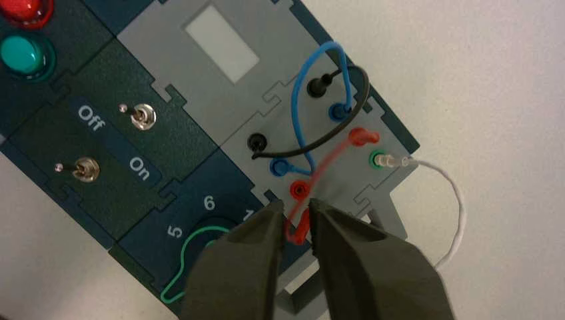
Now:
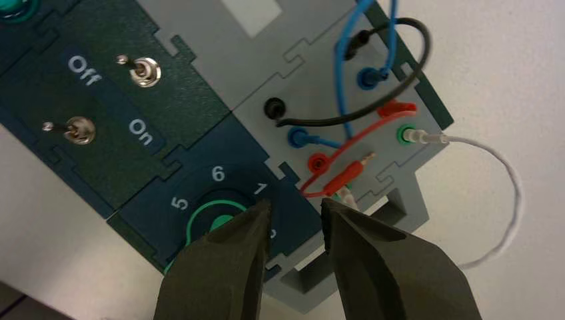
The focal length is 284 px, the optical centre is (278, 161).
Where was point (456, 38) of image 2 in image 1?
[423, 70]
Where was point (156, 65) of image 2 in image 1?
[153, 110]
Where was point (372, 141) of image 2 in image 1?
[347, 166]
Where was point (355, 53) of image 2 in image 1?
[325, 91]
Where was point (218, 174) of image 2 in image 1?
[209, 203]
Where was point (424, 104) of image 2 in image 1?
[391, 132]
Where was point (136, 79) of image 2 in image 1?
[136, 122]
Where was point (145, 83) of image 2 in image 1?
[143, 126]
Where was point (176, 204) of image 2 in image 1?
[172, 232]
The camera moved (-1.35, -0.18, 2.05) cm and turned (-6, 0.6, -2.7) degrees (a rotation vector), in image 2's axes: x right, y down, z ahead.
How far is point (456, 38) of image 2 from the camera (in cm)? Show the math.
Same point in image 1: (423, 70)
Lens distortion: small
Corrected for the turn = (423, 70) rotated by (6, -0.6, 2.7) degrees = (430, 44)
Disparity in x = 430 - 456 = -26 px
Pixels from centre = 430 - 278 = 152 px
Depth = (focal length · move right - pixels from centre · move ahead) / disparity = (284 · (-1.35) - 152 · 2.05) / (-26) = (-383.4 - 311.6) / (-26) = -695 / (-26) = 26.7 cm
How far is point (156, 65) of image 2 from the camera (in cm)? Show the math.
Same point in image 1: (153, 110)
Lens distortion: small
Corrected for the turn = (153, 110) rotated by (6, -0.6, 2.7) degrees = (149, 72)
Disparity in x = 149 - 156 = -7 px, too small to triangulate
Depth ≈ 16.5 cm
